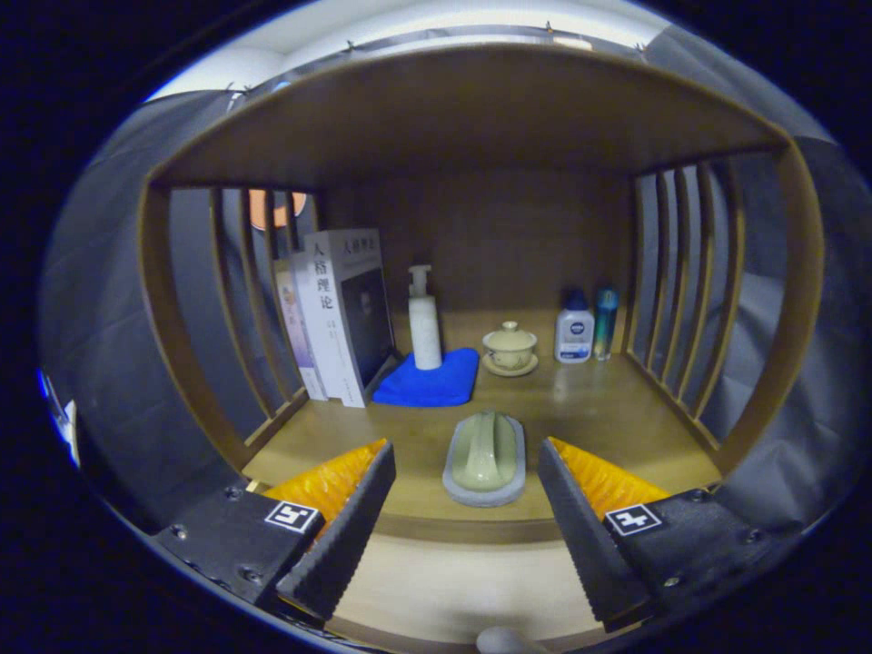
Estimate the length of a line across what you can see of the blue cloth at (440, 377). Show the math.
True span ≈ 13.3 cm
Edges: (381, 382), (476, 375)
Apparent span = √((476 - 381)² + (382 - 375)²) = 95 px
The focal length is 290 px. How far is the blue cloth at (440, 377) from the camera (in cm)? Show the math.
Depth = focal length · true span / apparent span = 290 · 13.3 / 95 = 40.6 cm
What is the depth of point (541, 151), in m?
0.273
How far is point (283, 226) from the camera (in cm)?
32.5
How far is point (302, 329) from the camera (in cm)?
32.9
